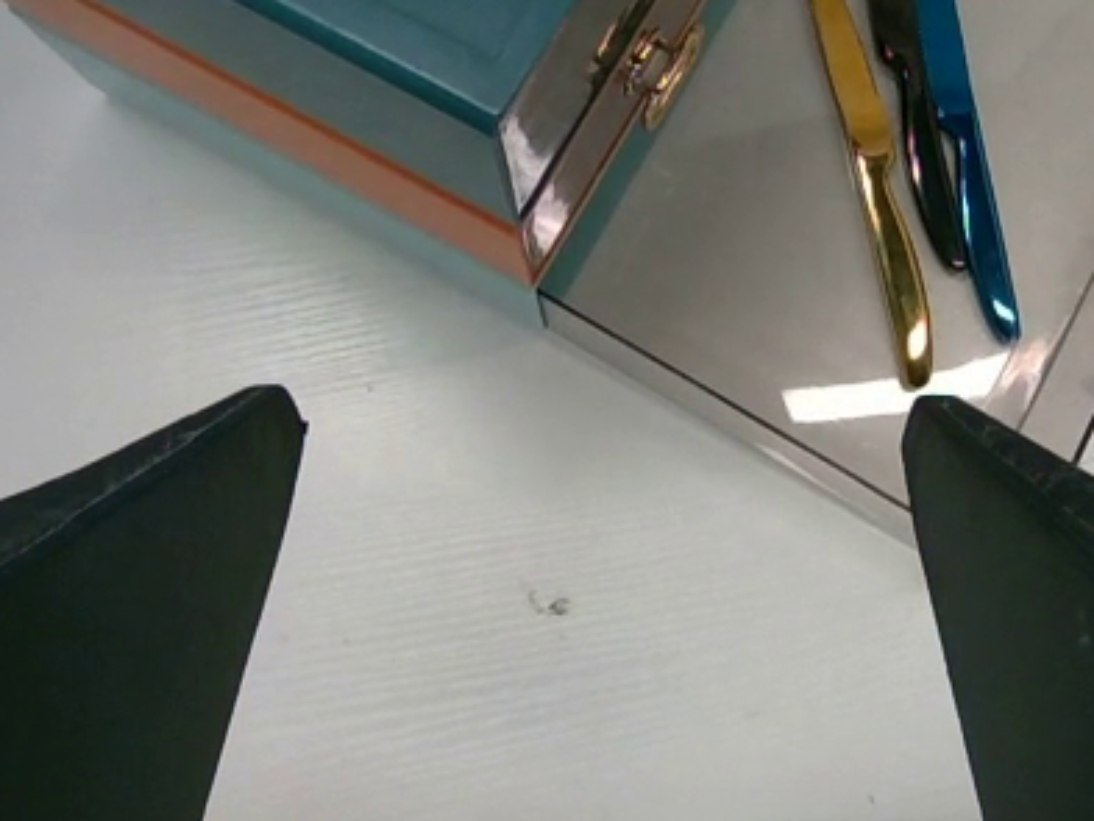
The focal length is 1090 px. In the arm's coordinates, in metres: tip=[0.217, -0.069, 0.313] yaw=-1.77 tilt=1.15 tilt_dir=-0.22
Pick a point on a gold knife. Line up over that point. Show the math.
Gold knife: pixel (875, 162)
Where the gripper would land: (596, 526)
Offset right in the image: about 0.121 m
Offset up in the image: about 0.158 m
Image right, in the arm's axes = (cos(yaw), sin(yaw)) = (cos(-1.77), sin(-1.77)) = (-0.198, -0.980)
Image up, in the arm's axes = (-sin(yaw), cos(yaw)) = (0.980, -0.198)
Move = offset right * image right + offset up * image up = 0.121 * (-0.198, -0.980) + 0.158 * (0.980, -0.198) = (0.131, -0.150) m
Target = tip + move = (0.217, -0.069) + (0.131, -0.150) = (0.348, -0.219) m
Length of the move = sqrt(0.131^2 + (-0.150)^2) = 0.199 m
Lined up already (within 0.02 m)? 0.199 >= 0.02, so no
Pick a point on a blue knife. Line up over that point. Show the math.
Blue knife: pixel (958, 121)
Where the gripper would land: (596, 526)
Offset right in the image: about 0.159 m
Offset up in the image: about 0.177 m
Image right, in the arm's axes = (cos(yaw), sin(yaw)) = (cos(-1.77), sin(-1.77)) = (-0.198, -0.980)
Image up, in the arm's axes = (-sin(yaw), cos(yaw)) = (0.980, -0.198)
Move = offset right * image right + offset up * image up = 0.159 * (-0.198, -0.980) + 0.177 * (0.980, -0.198) = (0.142, -0.191) m
Target = tip + move = (0.217, -0.069) + (0.142, -0.191) = (0.359, -0.260) m
Length of the move = sqrt(0.142^2 + (-0.191)^2) = 0.238 m
Lined up already (within 0.02 m)? 0.238 >= 0.02, so no
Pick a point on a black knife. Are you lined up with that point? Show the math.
Black knife: pixel (903, 51)
Where the gripper would land: (596, 526)
Offset right in the image: about 0.136 m
Offset up in the image: about 0.211 m
Image right, in the arm's axes = (cos(yaw), sin(yaw)) = (cos(-1.77), sin(-1.77)) = (-0.198, -0.980)
Image up, in the arm's axes = (-sin(yaw), cos(yaw)) = (0.980, -0.198)
Move = offset right * image right + offset up * image up = 0.136 * (-0.198, -0.980) + 0.211 * (0.980, -0.198) = (0.180, -0.175) m
Target = tip + move = (0.217, -0.069) + (0.180, -0.175) = (0.397, -0.244) m
Length of the move = sqrt(0.180^2 + (-0.175)^2) = 0.251 m
Lined up (within 0.02 m)? 0.251 >= 0.02, so no
